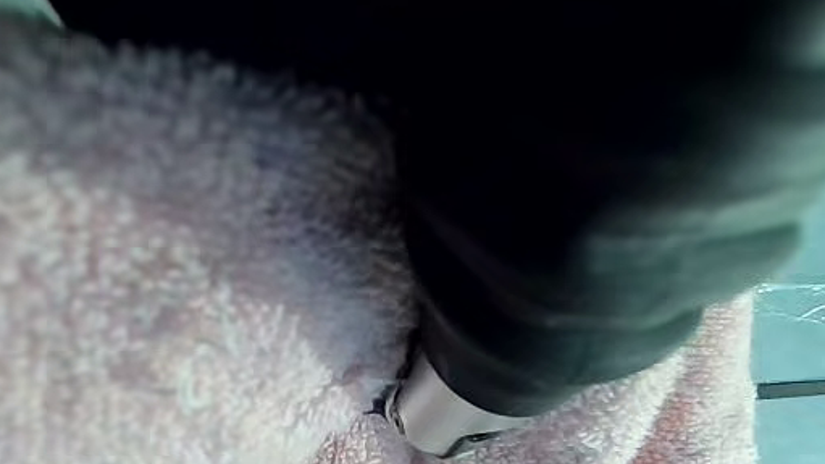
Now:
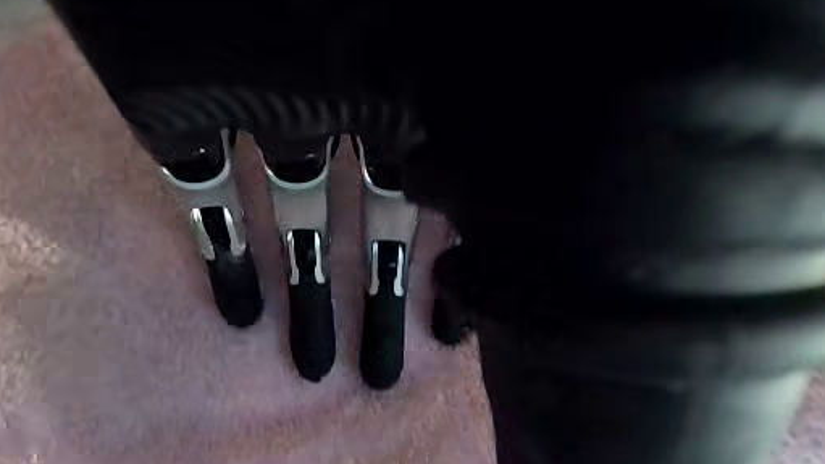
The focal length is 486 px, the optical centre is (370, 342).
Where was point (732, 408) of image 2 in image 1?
moved
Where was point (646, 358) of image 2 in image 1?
on the gripper
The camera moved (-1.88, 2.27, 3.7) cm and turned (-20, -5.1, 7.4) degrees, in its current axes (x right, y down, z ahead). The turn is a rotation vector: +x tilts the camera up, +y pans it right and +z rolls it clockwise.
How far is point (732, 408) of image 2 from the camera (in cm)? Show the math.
In image 1: it moved, so can't triangulate
Estimated depth ≈ 6.0 cm
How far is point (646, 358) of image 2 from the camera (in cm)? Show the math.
In image 1: it moves with the camera, so can't triangulate
Estimated depth ≈ 5.8 cm
